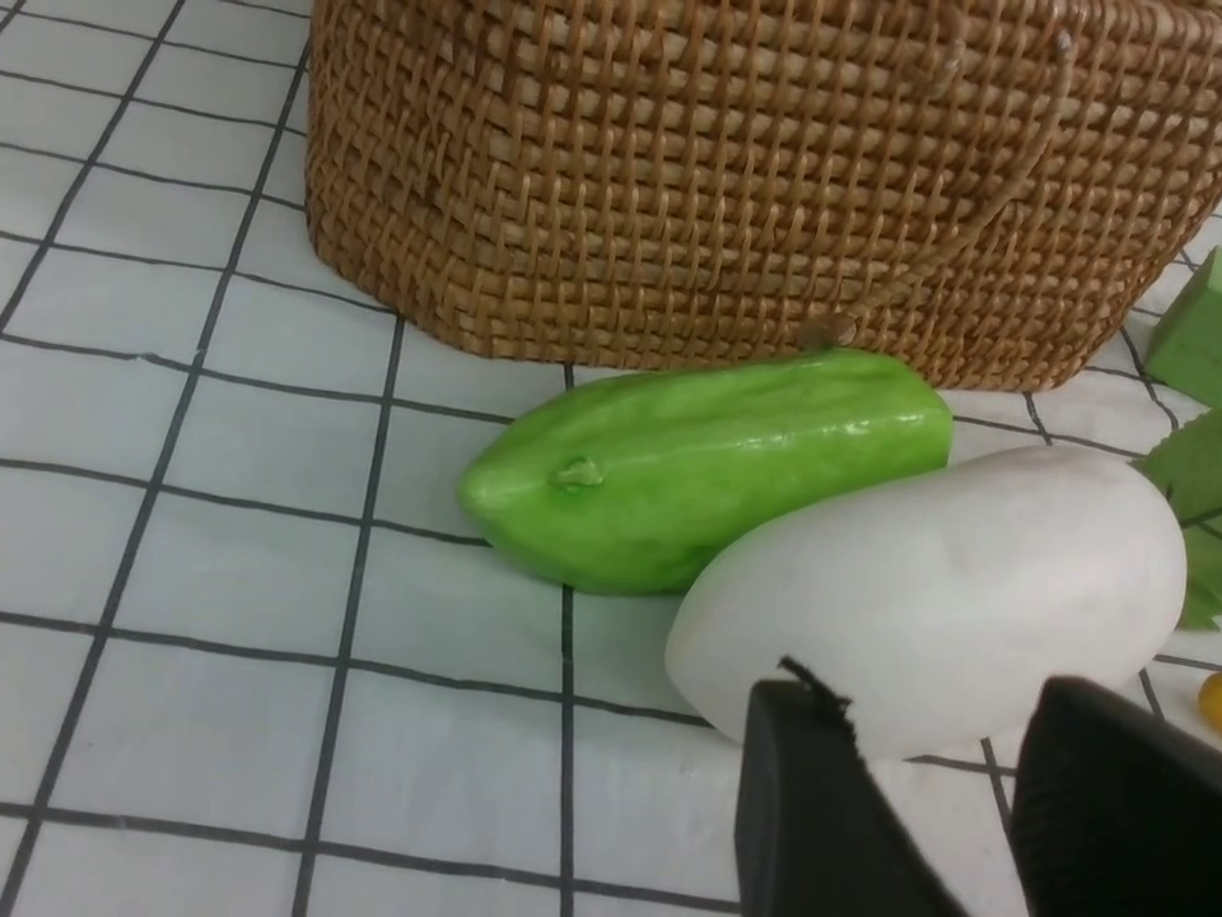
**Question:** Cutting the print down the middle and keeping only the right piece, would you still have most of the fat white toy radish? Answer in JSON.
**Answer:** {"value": "yes"}

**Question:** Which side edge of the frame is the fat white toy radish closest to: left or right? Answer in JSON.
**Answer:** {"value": "right"}

